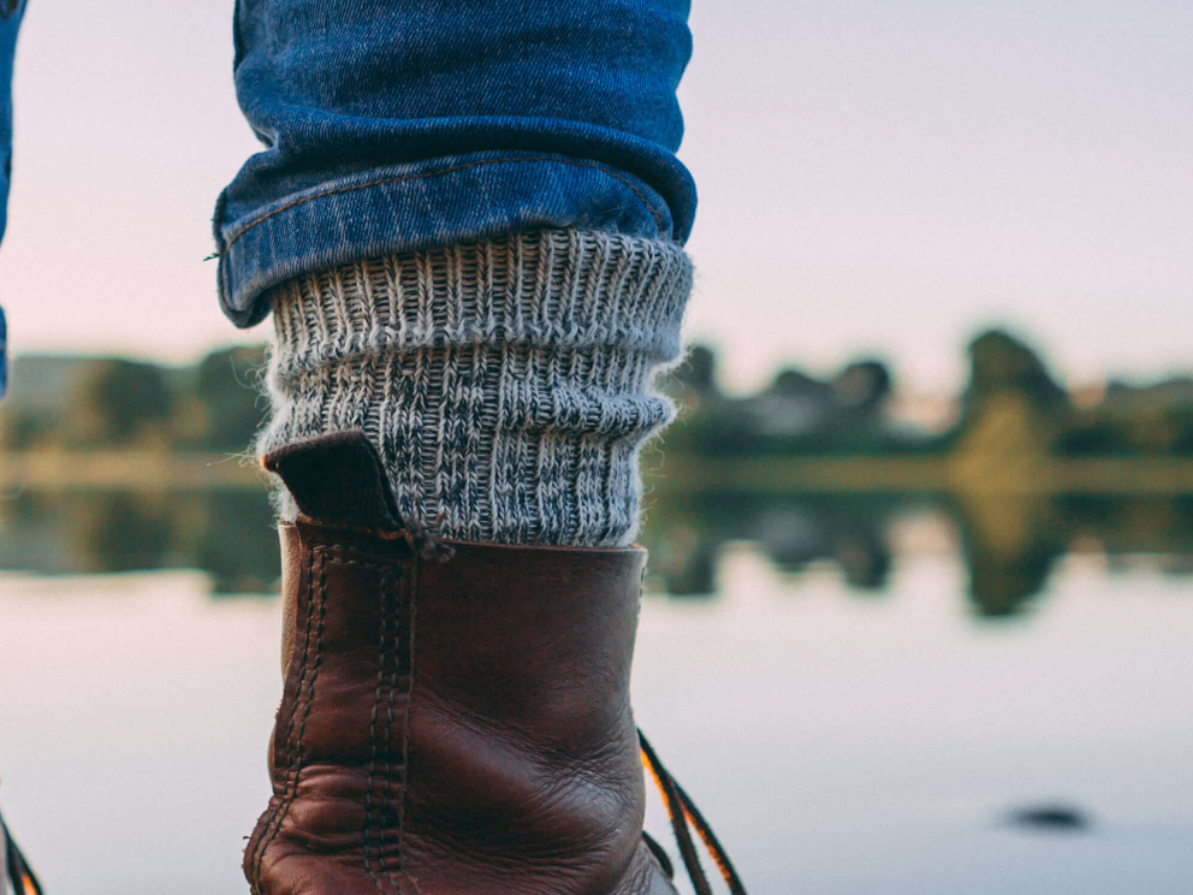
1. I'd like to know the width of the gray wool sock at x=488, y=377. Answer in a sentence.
To fit around the gray wool sock at x=488, y=377, the fingers should spread 9.5 cm.
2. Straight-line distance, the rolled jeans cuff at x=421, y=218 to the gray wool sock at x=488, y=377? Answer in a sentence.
The distance of the rolled jeans cuff at x=421, y=218 from the gray wool sock at x=488, y=377 is about 4.2 cm.
